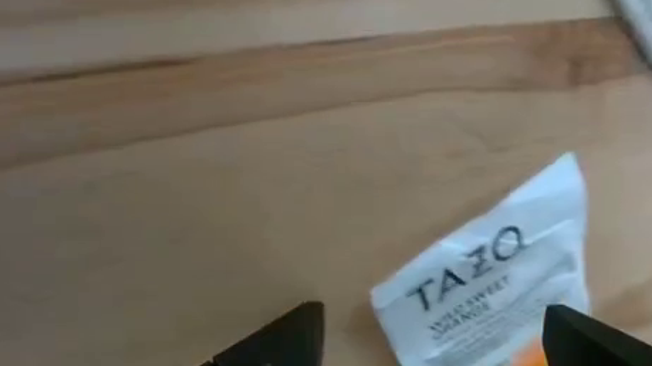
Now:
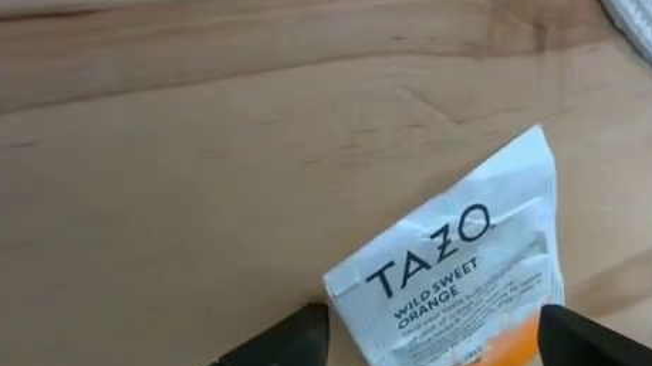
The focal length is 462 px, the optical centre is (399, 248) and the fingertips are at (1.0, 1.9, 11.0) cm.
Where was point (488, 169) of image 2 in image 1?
[523, 193]
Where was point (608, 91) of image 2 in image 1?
[639, 121]
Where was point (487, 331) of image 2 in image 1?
[515, 344]
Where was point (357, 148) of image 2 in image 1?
[405, 174]
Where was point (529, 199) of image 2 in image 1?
[560, 221]
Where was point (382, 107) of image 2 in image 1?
[429, 137]
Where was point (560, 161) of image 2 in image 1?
[591, 185]
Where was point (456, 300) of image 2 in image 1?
[488, 314]
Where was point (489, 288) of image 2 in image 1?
[518, 304]
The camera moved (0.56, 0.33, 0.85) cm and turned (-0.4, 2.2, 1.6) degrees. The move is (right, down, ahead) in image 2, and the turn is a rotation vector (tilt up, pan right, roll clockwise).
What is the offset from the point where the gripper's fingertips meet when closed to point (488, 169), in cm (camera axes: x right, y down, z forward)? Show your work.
Match in image 1: (523, 193)
Lens distortion: small
Corrected for the turn = (523, 193) rotated by (0.4, -2.2, -1.6) degrees = (503, 187)
Shift in y = 187 - 169 = 18 px
Pixels from centre = 187 - 248 = -61 px
Depth = (focal length × move down - pixels from centre × move ahead) / shift = (462 × 0.33 - (-61) × 0.85) / 18 = (152.46 - (-51.85)) / 18 = 204.31 / 18 = 11.4 cm
Right of the camera = (x - centre x) × depth / focal length = (488 - 399) × 11.4 / 462 = 2.2 cm
Down from the camera = (y - centre y) × depth / focal length = (169 - 248) × 11.4 / 462 = -1.9 cm
Offset = (right, down, depth) - fingertips = (2.2, -1.9, 11.4) - (1.0, 1.9, 11.0) = (1.2, -3.8, 0.4) cm
Between the fingers? no
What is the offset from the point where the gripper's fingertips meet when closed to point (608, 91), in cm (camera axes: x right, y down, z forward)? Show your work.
Match in image 1: (639, 121)
Lens distortion: small
Corrected for the turn = (639, 121) rotated by (0.4, -2.2, -1.6) degrees = (614, 114)
Shift in y = 114 - 91 = 23 px
Pixels from centre = 114 - 248 = -134 px
Depth = (focal length × move down - pixels from centre × move ahead) / shift = (462 × 0.33 - (-134) × 0.85) / 23 = (152.46 - (-113.9)) / 23 = 266.36 / 23 = 11.6 cm
Right of the camera = (x - centre x) × depth / focal length = (608 - 399) × 11.6 / 462 = 5.2 cm
Down from the camera = (y - centre y) × depth / focal length = (91 - 248) × 11.6 / 462 = -3.9 cm
Offset = (right, down, depth) - fingertips = (5.2, -3.9, 11.6) - (1.0, 1.9, 11.0) = (4.2, -5.8, 0.6) cm
Between the fingers? no
